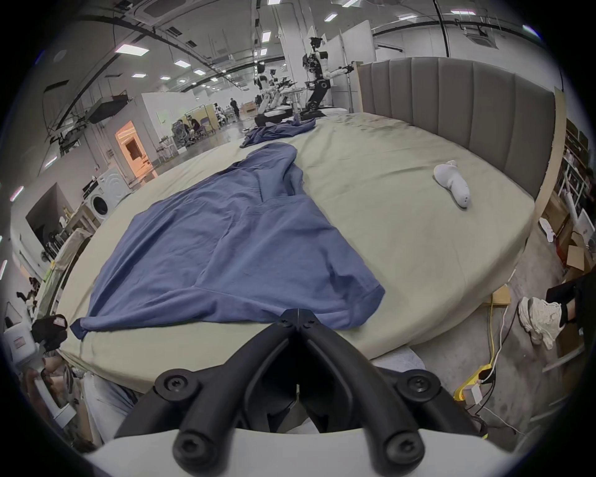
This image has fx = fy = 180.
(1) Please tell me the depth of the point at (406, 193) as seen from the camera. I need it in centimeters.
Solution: 27.1 cm
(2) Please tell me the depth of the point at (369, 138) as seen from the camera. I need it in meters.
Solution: 0.498 m
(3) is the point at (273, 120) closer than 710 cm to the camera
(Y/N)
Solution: Y
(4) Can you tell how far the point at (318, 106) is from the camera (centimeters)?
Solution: 213.5 cm
